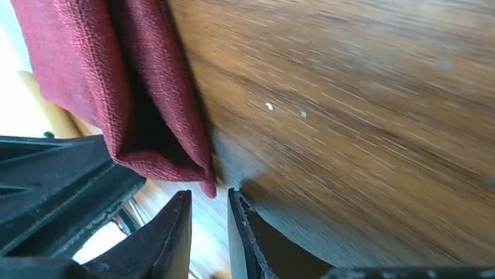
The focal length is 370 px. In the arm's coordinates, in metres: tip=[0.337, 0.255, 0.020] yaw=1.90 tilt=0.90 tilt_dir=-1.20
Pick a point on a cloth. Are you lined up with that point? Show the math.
Cloth: at (108, 61)
Going straight down, the gripper lands at: (226, 184)
Error right in the picture: about -0.029 m
Error up in the picture: about 0.057 m
Picture right, in the arm's axes = (cos(yaw), sin(yaw)) = (cos(1.90), sin(1.90)) = (-0.323, 0.946)
Picture up, in the arm's axes = (-sin(yaw), cos(yaw)) = (-0.946, -0.323)
Move = error right * picture right + error up * picture up = -0.029 * (-0.323, 0.946) + 0.057 * (-0.946, -0.323) = (-0.045, -0.046) m
New position = tip + move = (0.337, 0.255) + (-0.045, -0.046) = (0.292, 0.209) m
Distance to move = sqrt((-0.045)^2 + (-0.046)^2) = 0.064 m
Lined up (within 0.02 m)? 0.064 >= 0.02, so no
